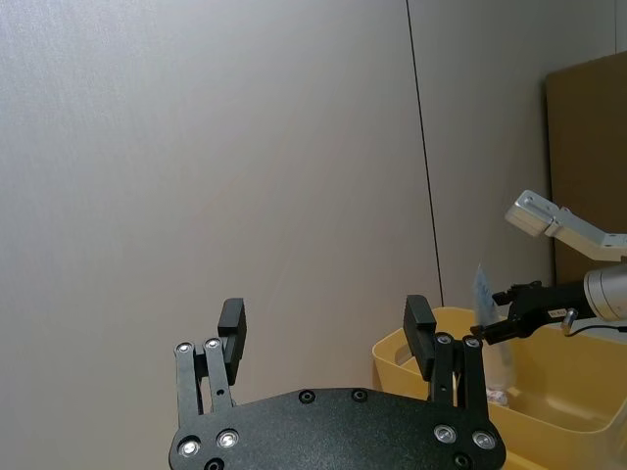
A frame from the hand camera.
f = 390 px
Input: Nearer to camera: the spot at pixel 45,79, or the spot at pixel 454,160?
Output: spot at pixel 45,79
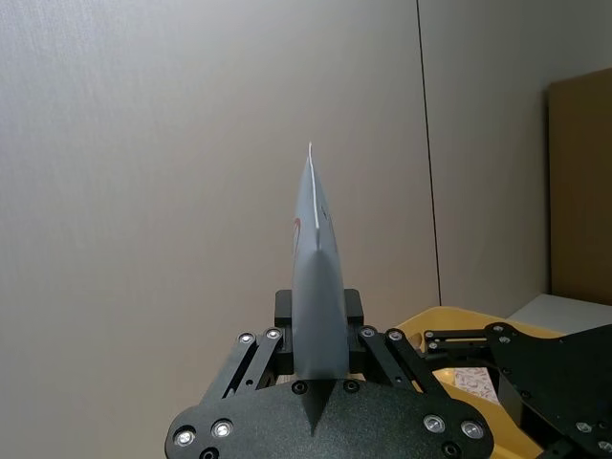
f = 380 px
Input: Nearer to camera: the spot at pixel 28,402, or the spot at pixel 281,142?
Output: spot at pixel 28,402
